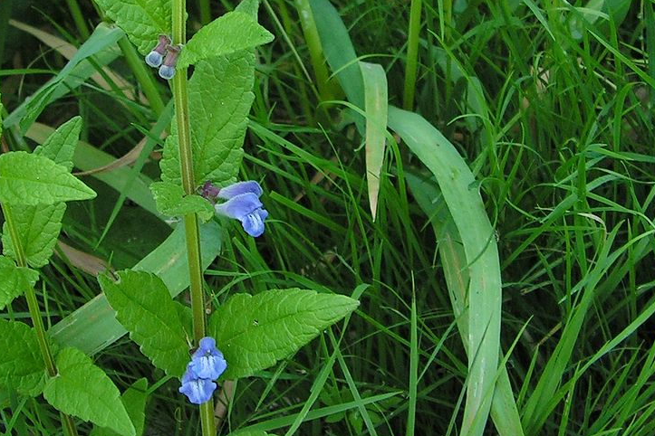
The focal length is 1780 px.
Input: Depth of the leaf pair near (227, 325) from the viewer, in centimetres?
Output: About 54.8 centimetres
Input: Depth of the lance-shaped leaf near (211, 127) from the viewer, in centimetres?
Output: About 54.1 centimetres
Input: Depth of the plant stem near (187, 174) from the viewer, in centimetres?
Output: About 52.8 centimetres
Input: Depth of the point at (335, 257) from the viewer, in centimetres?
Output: About 67.6 centimetres
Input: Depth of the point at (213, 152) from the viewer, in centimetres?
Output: About 53.8 centimetres
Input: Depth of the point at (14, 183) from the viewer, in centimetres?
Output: About 51.2 centimetres
